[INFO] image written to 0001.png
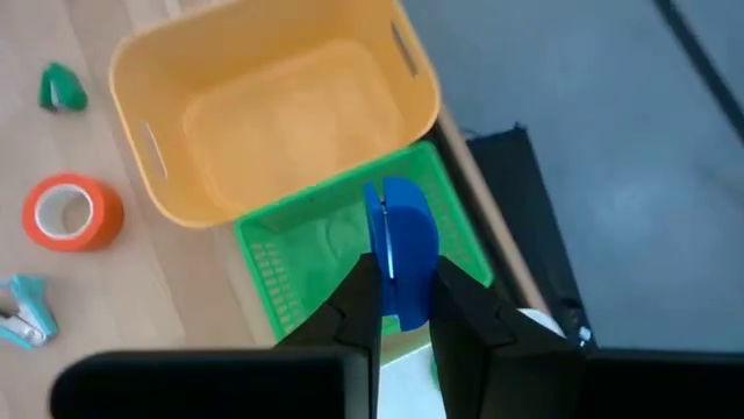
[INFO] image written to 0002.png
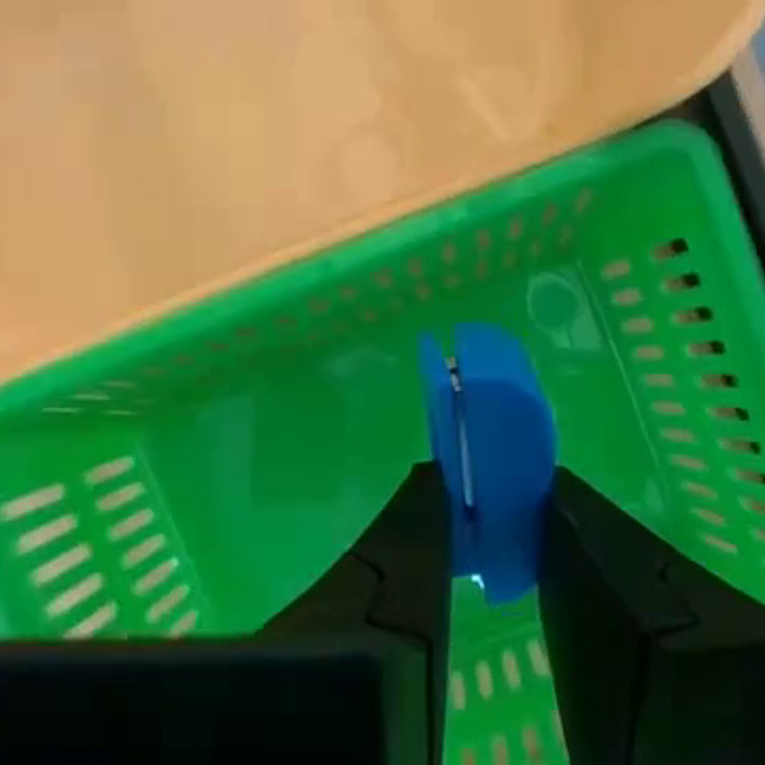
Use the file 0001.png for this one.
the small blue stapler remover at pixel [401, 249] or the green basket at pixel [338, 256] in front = the small blue stapler remover
